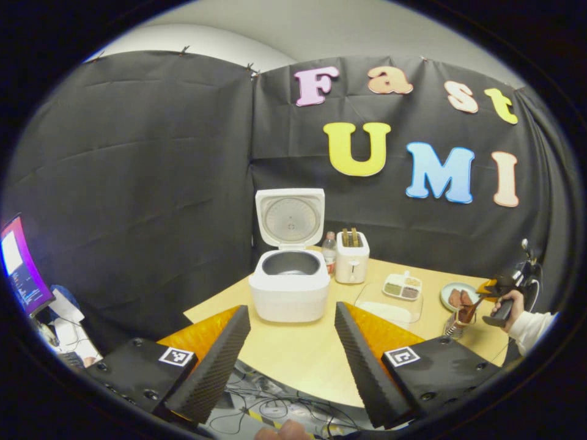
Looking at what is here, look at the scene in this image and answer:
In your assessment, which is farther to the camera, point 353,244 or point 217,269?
point 217,269

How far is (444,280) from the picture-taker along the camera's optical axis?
0.69 m

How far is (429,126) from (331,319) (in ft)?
3.61

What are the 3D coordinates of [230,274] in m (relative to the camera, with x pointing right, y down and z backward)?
(-0.423, 0.418, -1.220)

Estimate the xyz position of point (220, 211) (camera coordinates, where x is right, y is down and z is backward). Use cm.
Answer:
(-44.3, -5.8, -112.3)

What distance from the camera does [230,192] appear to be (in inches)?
46.42

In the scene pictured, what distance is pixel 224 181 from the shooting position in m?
1.12

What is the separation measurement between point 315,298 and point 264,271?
242mm

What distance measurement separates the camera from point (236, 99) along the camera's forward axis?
1.08m

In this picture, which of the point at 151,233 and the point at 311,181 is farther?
the point at 311,181

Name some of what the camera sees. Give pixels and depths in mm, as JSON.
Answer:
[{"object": "open rice cooker", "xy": [290, 286], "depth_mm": 513}]

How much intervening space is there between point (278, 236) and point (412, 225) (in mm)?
703

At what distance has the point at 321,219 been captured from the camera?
2.441ft

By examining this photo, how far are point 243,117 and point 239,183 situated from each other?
54.3 centimetres

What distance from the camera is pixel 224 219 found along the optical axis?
3.790ft

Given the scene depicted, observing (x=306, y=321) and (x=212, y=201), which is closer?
(x=306, y=321)

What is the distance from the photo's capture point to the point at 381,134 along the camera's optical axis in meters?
0.85

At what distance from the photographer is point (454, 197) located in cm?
73.7
